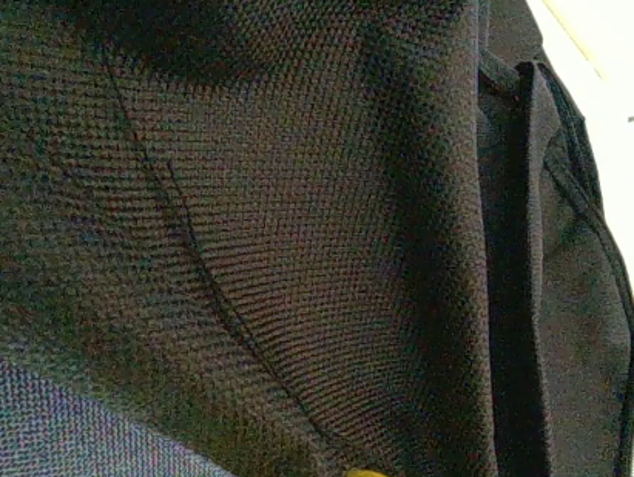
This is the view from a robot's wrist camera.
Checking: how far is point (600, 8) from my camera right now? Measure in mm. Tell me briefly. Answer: The distance between the lens and point (600, 8) is 560 millimeters.
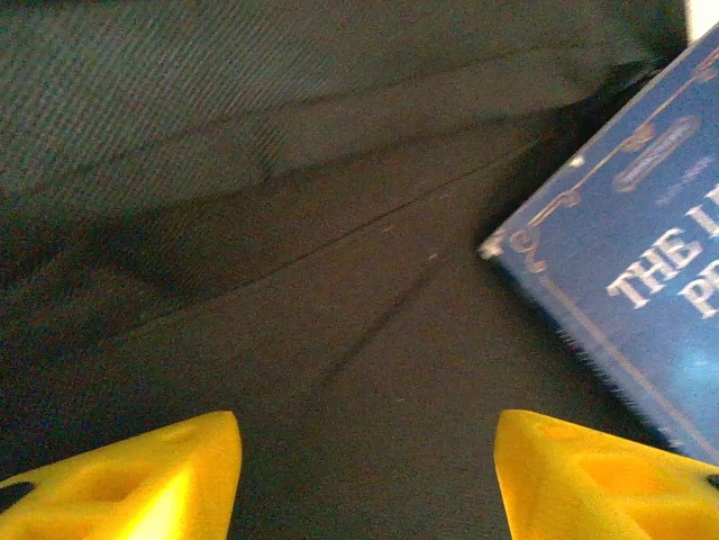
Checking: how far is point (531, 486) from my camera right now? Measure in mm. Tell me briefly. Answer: The distance between the lens and point (531, 486) is 75 millimeters.
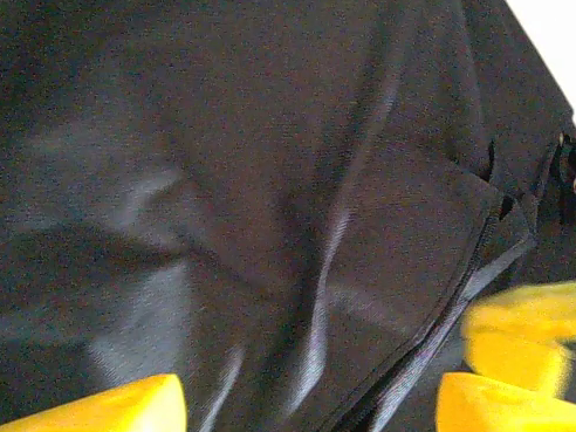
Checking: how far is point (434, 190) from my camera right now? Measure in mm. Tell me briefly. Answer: The distance between the lens and point (434, 190) is 197 millimeters.
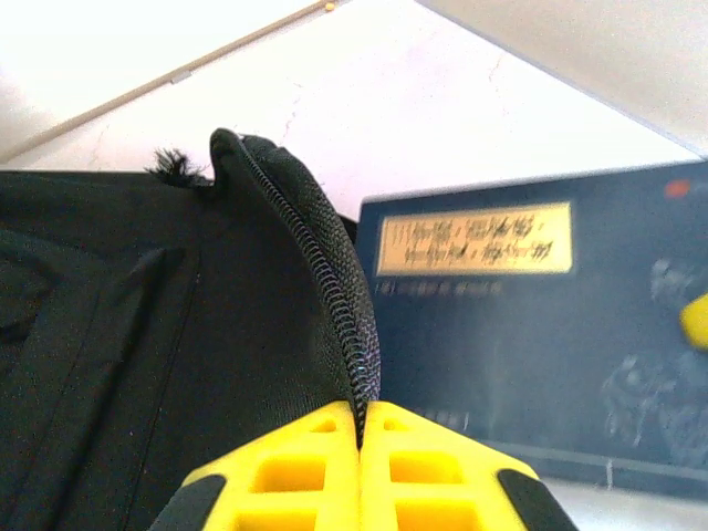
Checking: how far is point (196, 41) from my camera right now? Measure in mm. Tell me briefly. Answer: The distance between the lens and point (196, 41) is 475 millimeters.
